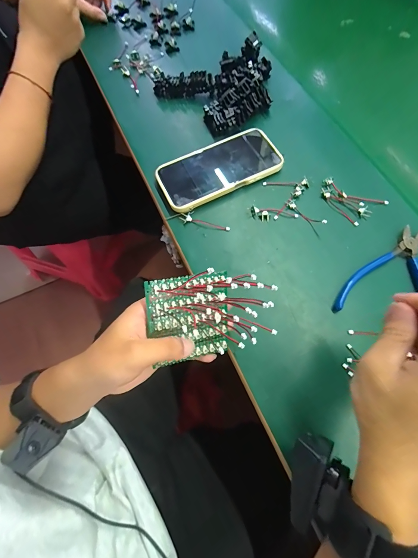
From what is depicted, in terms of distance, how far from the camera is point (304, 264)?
0.344 m

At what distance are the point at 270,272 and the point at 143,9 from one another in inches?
24.01

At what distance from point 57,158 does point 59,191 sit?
0.217 ft

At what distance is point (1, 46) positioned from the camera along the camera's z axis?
0.407m

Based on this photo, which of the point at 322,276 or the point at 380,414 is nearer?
the point at 380,414

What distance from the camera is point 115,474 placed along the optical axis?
352mm

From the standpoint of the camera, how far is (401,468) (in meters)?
0.176

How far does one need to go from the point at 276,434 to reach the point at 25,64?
0.623 meters

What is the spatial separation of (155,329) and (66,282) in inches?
40.42

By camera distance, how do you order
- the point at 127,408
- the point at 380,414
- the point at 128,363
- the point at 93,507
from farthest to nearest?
the point at 127,408 → the point at 93,507 → the point at 128,363 → the point at 380,414

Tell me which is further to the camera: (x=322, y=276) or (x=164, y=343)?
(x=322, y=276)

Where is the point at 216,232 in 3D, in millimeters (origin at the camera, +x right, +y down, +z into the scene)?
(10, -61, 364)

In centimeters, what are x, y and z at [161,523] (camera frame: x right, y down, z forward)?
(-6.1, 31.2, 35.2)

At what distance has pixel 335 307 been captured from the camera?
1.041ft

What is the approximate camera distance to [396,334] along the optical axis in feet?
0.668

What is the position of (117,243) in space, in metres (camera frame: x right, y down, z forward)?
(-0.360, -0.140, 1.083)

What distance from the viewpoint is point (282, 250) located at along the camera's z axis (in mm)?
351

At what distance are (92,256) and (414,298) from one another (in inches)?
42.38

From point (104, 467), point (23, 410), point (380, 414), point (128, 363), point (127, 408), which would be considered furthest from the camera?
point (127, 408)

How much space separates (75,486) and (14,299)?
101.4 centimetres

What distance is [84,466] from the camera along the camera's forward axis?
355mm

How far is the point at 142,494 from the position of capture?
35.5 centimetres

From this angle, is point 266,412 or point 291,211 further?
point 291,211
